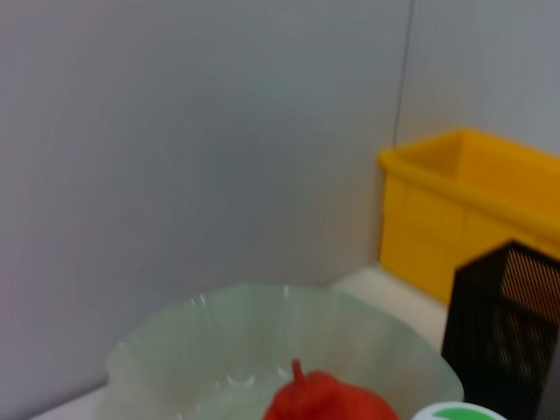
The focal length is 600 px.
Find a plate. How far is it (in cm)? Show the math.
Position in the image: (191, 332)
Endpoints: (113, 351), (438, 351)
Size in pixels = 438 - 113 = 325 px
Actual size ≈ 20.9 cm
Distance from the camera = focal length × actual size / size in pixels = 600 × 20.9 / 325 = 38.6 cm
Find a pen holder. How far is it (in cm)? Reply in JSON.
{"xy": [520, 342], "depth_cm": 36.0}
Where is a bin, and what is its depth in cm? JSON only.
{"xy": [486, 195], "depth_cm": 48.1}
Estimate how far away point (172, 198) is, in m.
0.421
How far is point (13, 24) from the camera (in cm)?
31.4
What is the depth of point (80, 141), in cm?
36.2
